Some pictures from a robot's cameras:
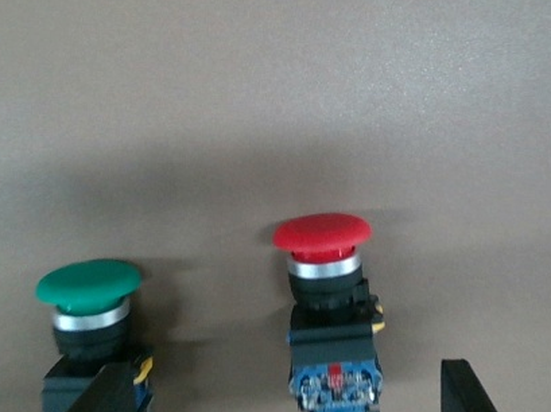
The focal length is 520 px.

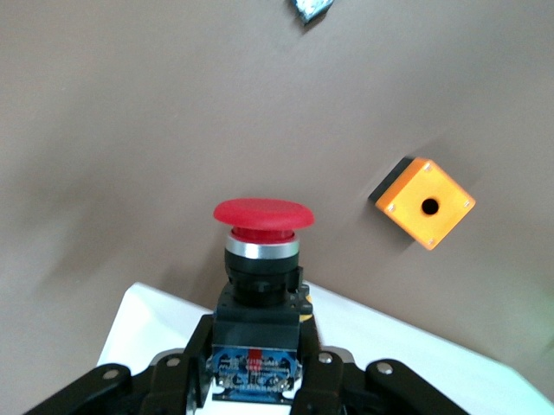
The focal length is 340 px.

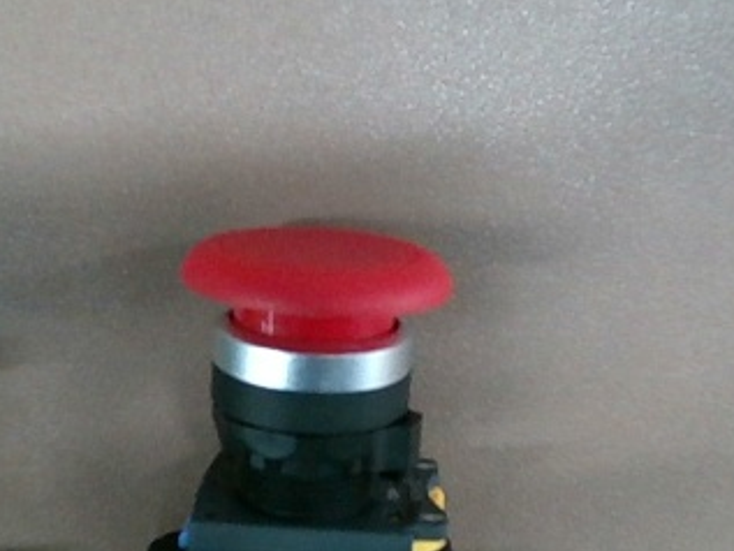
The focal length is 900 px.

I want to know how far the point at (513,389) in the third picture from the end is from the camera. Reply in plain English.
The camera depth at the point at (513,389) in the third picture from the end is 23.0 centimetres.
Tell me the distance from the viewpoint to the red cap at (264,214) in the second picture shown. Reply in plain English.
The red cap at (264,214) in the second picture shown has a depth from the camera of 12.4 centimetres.
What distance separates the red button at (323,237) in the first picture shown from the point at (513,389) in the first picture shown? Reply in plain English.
The real-world distance between the red button at (323,237) in the first picture shown and the point at (513,389) in the first picture shown is approximately 11.8 centimetres.
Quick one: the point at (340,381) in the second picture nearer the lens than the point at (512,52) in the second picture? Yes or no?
yes
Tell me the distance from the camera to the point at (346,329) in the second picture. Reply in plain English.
The distance between the lens and the point at (346,329) in the second picture is 36.1 centimetres.
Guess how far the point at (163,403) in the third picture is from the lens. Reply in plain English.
Looking through the camera, the point at (163,403) in the third picture is about 15.3 centimetres away.
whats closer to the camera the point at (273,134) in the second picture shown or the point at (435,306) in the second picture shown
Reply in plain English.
For the point at (273,134) in the second picture shown versus the point at (435,306) in the second picture shown, closer to the camera is the point at (273,134) in the second picture shown.
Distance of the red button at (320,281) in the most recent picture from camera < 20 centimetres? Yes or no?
yes
